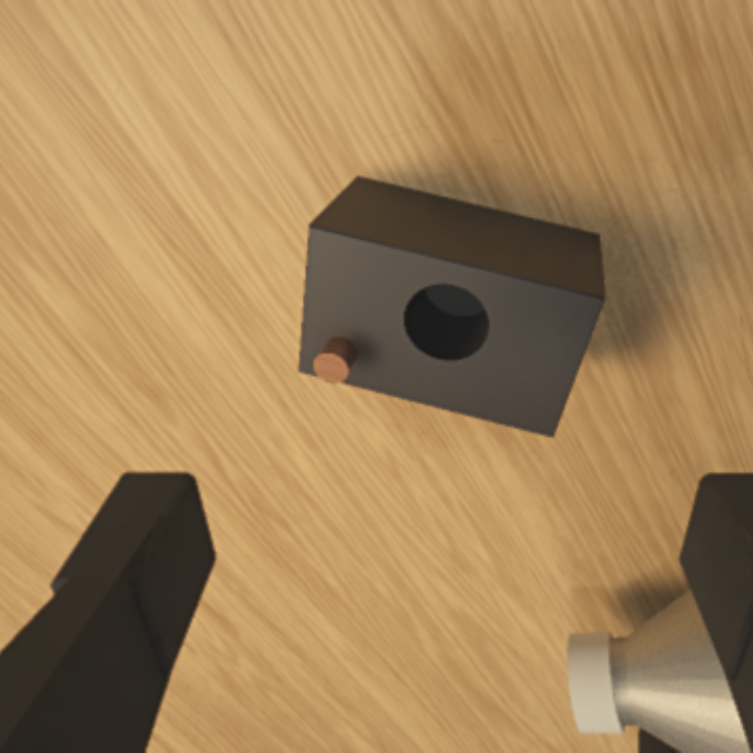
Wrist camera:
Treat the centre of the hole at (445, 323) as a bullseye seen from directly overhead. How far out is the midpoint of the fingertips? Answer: 0.5 in
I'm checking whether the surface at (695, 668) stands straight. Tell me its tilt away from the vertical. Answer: 23 deg
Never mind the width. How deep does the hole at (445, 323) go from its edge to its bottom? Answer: 0.9 in
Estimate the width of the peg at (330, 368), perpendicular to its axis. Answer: 0.3 in
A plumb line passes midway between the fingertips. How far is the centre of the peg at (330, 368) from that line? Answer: 1.5 in
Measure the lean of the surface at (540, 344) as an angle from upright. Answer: 90 deg
